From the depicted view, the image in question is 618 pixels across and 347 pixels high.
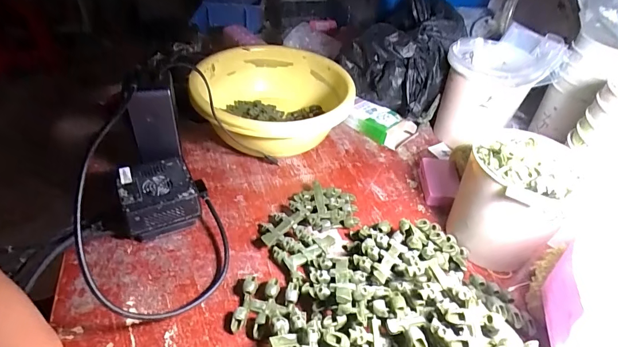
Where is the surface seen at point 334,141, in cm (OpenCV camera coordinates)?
(4.0, -4.9, 56.4)

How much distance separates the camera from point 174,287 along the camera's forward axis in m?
0.357

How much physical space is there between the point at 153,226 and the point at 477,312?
0.317 metres

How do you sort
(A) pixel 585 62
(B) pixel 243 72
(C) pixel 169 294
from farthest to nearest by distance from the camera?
(B) pixel 243 72 > (A) pixel 585 62 > (C) pixel 169 294

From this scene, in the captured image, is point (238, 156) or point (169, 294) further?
point (238, 156)

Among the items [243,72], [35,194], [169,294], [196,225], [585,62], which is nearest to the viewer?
[169,294]

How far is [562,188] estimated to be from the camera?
0.324 meters

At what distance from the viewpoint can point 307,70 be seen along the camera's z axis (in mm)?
590

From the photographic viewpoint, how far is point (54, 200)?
1.768m

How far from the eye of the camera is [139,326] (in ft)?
1.059

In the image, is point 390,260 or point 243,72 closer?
point 390,260

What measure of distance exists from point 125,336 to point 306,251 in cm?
18.1

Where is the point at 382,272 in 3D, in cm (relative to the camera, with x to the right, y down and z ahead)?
(6.9, 9.3, 34.3)

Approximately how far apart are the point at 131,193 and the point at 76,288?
10.1cm

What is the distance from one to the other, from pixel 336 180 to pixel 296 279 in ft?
0.574

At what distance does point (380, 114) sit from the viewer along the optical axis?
581 millimetres

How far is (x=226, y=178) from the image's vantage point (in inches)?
18.83

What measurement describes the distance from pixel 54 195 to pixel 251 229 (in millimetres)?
1790

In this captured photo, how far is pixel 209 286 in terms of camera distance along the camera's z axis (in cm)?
36.0

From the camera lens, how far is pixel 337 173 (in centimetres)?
50.9

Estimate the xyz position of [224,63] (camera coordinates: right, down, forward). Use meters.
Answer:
(-0.132, -0.173, 0.570)

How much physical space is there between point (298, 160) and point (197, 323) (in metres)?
0.260

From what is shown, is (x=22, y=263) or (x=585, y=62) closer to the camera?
(x=22, y=263)
